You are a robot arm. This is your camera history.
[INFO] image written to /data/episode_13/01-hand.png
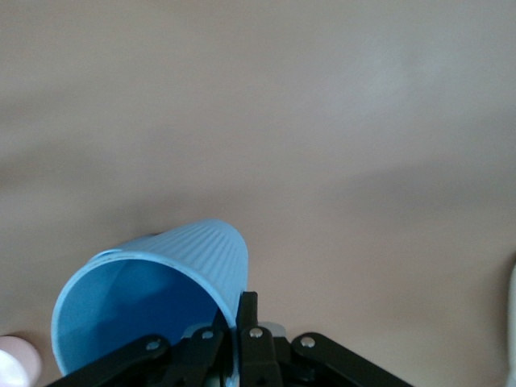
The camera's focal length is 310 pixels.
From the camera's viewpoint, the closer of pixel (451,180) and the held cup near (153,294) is the held cup near (153,294).
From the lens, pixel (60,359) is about 0.135 metres away.
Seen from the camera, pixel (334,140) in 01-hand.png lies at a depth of 0.450 metres.
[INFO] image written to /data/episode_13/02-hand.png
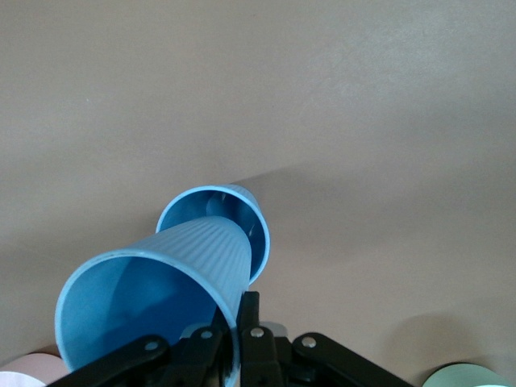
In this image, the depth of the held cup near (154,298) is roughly 0.193 metres.
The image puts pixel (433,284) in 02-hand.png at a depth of 0.333 metres.
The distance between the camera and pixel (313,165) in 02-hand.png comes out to 0.316 metres.
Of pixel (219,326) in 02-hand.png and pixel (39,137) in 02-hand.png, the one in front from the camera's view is pixel (219,326) in 02-hand.png.
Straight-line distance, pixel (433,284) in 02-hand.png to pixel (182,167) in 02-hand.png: 0.294 metres.
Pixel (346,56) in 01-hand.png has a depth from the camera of 0.429 metres.
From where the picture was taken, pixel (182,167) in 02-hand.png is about 0.319 metres away.
